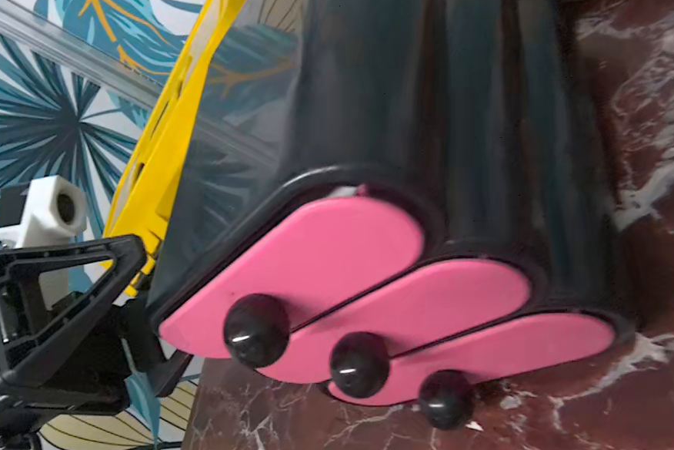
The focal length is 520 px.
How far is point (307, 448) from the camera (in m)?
0.438
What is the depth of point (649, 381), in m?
0.231
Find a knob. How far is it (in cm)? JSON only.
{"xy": [258, 324], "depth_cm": 21.7}
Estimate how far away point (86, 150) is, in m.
0.764
